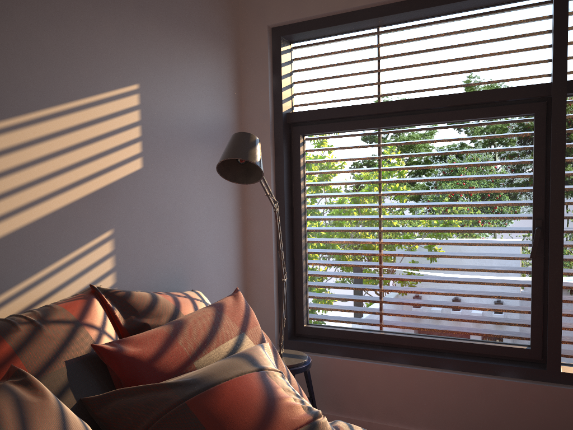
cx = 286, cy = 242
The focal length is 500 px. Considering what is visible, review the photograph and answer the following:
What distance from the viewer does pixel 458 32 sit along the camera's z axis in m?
2.59

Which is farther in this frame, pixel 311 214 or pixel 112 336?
pixel 311 214

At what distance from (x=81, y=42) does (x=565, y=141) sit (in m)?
2.16

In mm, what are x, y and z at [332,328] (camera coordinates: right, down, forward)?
(277, 526, 3008)

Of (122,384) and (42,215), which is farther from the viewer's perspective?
(42,215)

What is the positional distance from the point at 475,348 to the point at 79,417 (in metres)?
2.02

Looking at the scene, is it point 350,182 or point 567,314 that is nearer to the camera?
point 567,314

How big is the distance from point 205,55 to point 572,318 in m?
2.33

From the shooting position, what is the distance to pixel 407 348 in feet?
9.28

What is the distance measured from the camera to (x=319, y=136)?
118 inches

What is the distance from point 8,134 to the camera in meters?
1.69

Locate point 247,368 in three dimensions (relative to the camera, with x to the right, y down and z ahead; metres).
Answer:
(-0.12, 0.38, 1.51)

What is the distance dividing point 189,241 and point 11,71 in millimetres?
1144

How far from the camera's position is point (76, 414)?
54.3 inches

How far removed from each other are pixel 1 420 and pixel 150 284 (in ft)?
4.19

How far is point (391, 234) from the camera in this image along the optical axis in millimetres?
2836

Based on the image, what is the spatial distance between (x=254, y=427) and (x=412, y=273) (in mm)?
1729

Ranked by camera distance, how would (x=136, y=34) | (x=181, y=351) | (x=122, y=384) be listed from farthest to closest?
(x=136, y=34) → (x=181, y=351) → (x=122, y=384)

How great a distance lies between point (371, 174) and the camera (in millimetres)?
2864

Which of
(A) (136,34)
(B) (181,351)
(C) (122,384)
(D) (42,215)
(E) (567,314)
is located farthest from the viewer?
(E) (567,314)

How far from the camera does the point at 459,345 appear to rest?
267 centimetres

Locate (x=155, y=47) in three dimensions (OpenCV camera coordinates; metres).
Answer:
(-0.62, -0.91, 2.33)

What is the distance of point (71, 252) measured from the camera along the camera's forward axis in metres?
1.92
